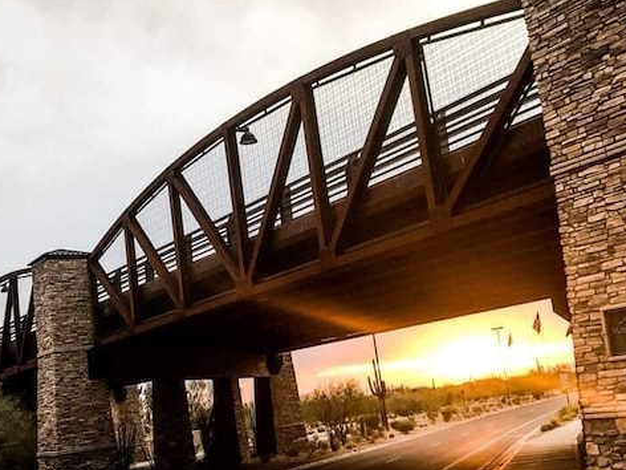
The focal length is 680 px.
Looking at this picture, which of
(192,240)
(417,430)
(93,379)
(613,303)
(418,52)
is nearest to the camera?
(613,303)

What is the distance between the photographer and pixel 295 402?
128 feet

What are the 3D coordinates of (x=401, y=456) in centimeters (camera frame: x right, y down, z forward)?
(418, 1047, 3198)

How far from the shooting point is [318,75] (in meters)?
17.9

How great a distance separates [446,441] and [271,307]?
20933 mm

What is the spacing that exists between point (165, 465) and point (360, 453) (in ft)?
36.3

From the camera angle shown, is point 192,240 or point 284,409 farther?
point 284,409

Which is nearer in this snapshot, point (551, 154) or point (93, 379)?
point (551, 154)

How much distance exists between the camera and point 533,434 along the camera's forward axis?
3759 centimetres

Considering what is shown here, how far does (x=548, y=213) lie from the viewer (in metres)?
13.7

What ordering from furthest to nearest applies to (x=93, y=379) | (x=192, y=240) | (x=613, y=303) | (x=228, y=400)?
(x=228, y=400) > (x=93, y=379) > (x=192, y=240) > (x=613, y=303)

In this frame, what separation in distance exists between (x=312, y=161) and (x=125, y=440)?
942 inches

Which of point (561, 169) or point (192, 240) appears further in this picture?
point (192, 240)

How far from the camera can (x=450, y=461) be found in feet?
89.1

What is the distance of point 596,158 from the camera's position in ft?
37.0

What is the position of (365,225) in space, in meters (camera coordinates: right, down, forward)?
(1.36, -0.26, 17.74)

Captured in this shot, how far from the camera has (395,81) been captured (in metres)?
15.7

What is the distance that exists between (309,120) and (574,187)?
810cm

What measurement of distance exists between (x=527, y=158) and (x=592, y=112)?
2455mm

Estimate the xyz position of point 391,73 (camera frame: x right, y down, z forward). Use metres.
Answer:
(1.79, -3.67, 15.58)

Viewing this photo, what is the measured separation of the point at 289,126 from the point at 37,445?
21.4 meters

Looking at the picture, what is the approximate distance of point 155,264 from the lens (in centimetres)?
2321

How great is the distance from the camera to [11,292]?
3526 cm
